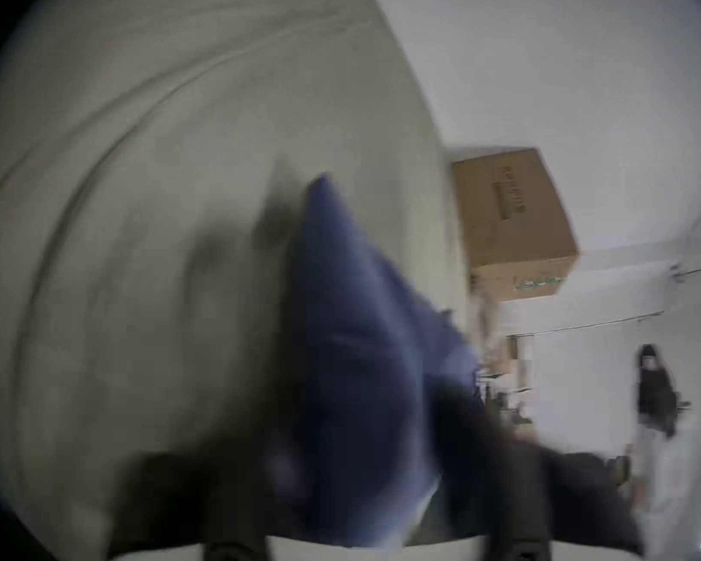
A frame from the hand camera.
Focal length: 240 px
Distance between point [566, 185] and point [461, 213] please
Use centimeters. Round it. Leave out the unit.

83

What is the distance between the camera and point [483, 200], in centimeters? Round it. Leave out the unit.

93

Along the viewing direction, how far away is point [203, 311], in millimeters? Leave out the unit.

68

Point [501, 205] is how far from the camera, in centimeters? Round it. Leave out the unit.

88

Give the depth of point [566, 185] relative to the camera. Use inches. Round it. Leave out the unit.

39

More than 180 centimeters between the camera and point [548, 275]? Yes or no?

no

